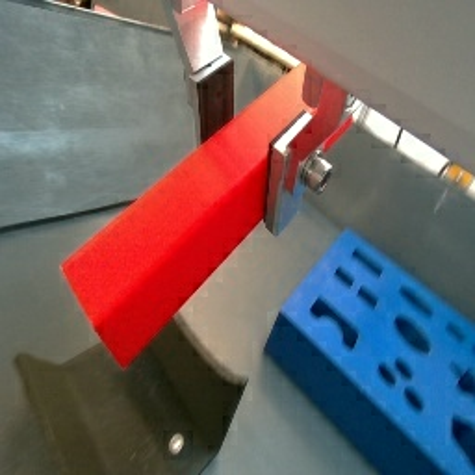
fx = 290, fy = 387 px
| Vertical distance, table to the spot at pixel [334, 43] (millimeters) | 233 |
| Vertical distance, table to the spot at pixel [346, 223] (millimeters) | 17 |
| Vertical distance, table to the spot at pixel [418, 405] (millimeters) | 46 |
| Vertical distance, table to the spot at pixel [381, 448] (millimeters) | 22 |
